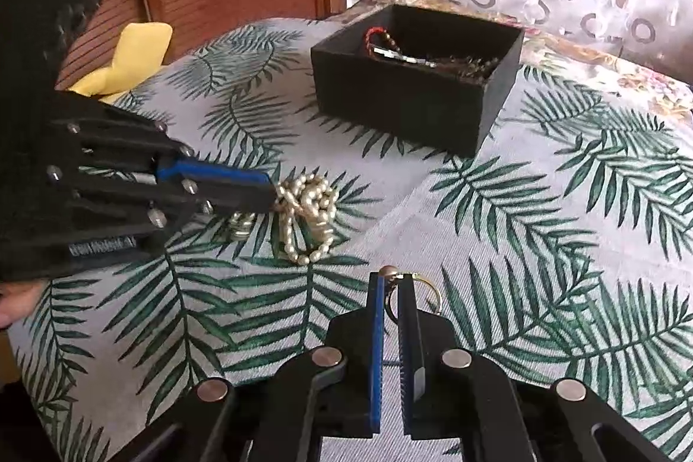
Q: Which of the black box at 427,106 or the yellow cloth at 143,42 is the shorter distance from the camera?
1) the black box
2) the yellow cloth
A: 1
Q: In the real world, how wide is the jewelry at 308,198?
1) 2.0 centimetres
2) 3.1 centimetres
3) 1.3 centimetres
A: 2
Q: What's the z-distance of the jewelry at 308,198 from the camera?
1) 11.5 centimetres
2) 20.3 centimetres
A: 2
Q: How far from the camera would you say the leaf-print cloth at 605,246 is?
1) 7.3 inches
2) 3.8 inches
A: 1
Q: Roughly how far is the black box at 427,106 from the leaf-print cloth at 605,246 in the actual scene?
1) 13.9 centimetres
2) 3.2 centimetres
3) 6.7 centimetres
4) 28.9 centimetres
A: 1
